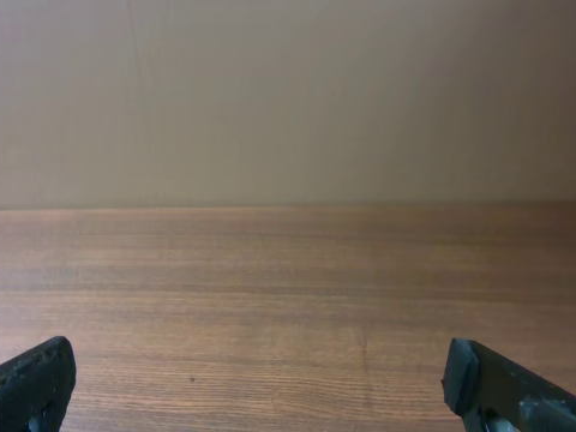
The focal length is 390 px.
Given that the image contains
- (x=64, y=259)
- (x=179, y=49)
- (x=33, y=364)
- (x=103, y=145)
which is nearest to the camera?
(x=33, y=364)

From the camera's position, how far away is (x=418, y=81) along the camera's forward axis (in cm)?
55.7

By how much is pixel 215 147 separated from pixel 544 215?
0.500 meters

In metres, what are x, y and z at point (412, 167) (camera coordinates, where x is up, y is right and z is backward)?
(0.076, 0.192, -0.614)

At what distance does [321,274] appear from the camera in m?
0.459

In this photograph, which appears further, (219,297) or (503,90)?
(503,90)

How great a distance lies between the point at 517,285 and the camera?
436 millimetres

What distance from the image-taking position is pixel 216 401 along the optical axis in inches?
11.91

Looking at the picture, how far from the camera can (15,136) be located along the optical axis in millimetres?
592

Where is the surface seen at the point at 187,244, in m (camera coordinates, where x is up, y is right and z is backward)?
(-0.039, -0.138, -0.529)

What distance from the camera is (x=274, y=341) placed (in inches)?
14.25

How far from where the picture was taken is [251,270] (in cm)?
46.9

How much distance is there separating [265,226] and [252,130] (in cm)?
14.8

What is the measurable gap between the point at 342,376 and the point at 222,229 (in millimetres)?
300

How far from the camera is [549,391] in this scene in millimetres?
69

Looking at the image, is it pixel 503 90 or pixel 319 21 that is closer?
pixel 319 21

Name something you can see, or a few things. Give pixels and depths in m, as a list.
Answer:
- plain beige wall (271, 96): 0.567 m

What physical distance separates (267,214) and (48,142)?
36.7 centimetres
